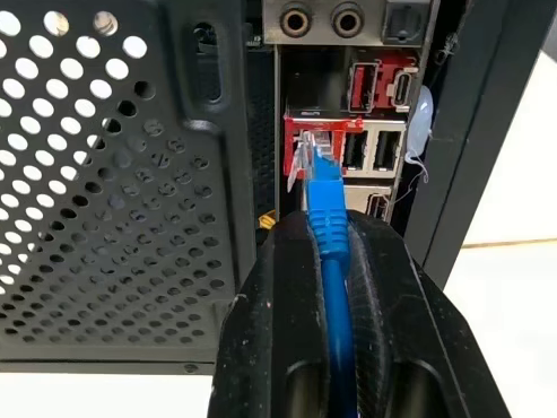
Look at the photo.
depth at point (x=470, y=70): 4.1 inches
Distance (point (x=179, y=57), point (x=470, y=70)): 2.7 inches
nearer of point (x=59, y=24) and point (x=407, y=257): point (x=407, y=257)
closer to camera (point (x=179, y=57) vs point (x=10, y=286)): point (x=179, y=57)
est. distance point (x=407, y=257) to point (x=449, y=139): 2.2 inches
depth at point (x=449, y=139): 4.6 inches
